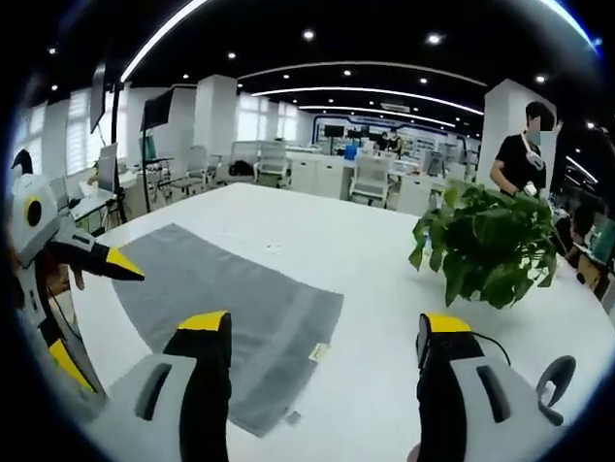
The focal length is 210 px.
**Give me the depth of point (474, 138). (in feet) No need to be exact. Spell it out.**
fifteen feet

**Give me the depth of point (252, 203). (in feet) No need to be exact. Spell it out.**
three feet

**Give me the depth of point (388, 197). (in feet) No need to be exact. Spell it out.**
nine feet

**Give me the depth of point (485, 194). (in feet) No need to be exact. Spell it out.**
one foot

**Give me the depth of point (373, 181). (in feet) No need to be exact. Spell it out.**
eight feet

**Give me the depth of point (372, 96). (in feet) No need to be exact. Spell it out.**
sixteen feet

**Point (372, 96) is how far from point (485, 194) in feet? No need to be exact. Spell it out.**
twenty-one feet

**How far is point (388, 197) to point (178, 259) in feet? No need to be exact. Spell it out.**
nine feet

